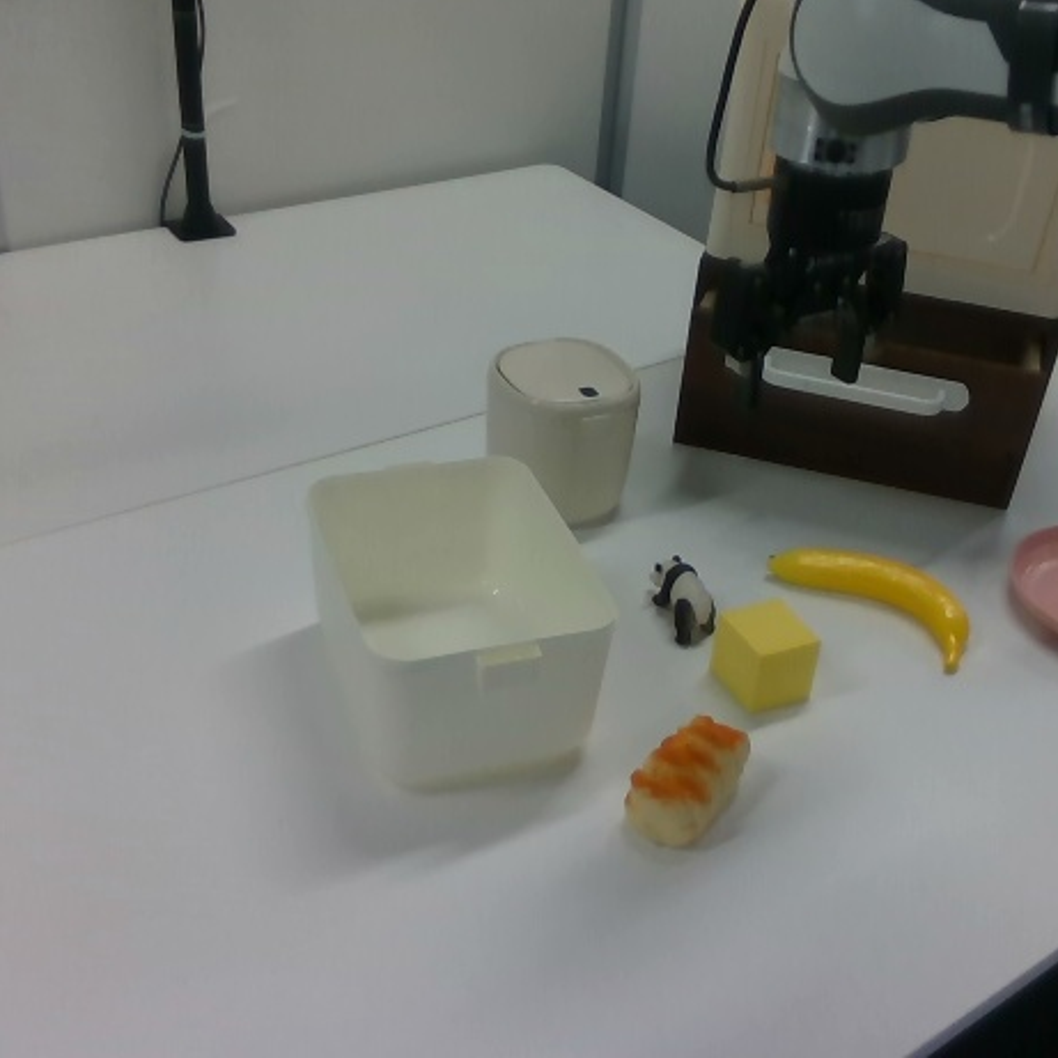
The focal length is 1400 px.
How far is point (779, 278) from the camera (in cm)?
90.3
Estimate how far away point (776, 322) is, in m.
0.92
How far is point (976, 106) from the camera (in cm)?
67.8
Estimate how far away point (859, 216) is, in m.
0.88
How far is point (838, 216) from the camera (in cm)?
87.3
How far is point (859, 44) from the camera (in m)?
0.70
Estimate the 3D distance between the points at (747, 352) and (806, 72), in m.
0.23
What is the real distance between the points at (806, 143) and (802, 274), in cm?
9.1
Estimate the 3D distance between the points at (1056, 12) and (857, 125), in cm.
12.1
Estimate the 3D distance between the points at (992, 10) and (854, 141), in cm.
18.8
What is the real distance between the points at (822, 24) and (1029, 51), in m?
0.11
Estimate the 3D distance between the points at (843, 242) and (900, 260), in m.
0.09
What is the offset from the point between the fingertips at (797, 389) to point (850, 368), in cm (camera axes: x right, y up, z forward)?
3.9, 1.6, 1.3
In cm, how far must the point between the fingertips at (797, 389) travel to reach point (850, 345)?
5.0
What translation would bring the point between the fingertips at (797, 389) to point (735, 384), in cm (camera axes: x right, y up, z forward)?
-4.7, 0.0, -3.3
